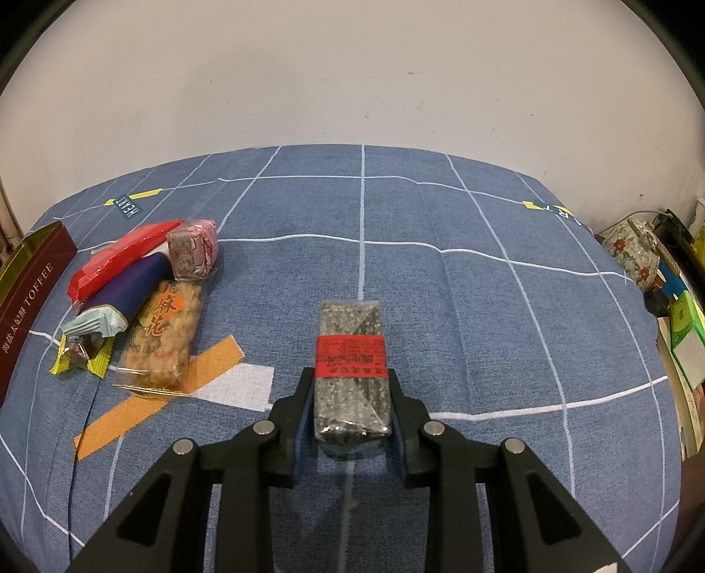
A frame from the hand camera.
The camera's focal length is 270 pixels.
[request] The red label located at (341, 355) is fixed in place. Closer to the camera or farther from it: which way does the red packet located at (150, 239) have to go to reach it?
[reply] closer
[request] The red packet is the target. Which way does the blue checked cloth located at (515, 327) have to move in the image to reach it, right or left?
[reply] left
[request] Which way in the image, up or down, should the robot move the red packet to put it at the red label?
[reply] down
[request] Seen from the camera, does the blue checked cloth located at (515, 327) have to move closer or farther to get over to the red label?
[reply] closer
